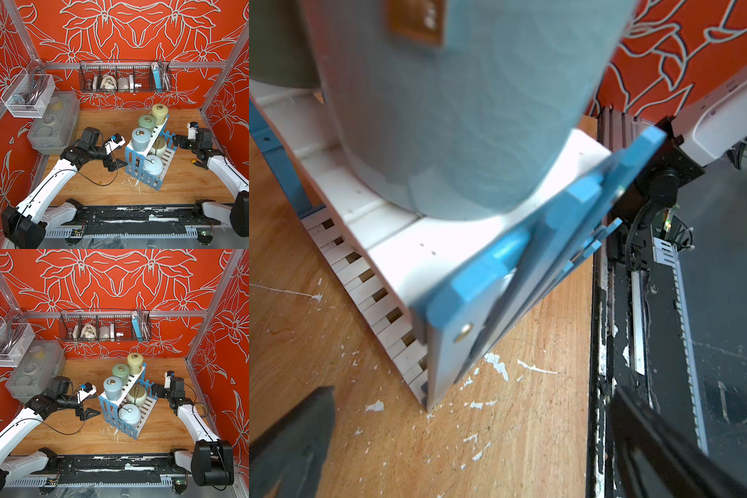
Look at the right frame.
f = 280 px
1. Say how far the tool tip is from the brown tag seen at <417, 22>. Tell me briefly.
Approximately 9.8 cm.
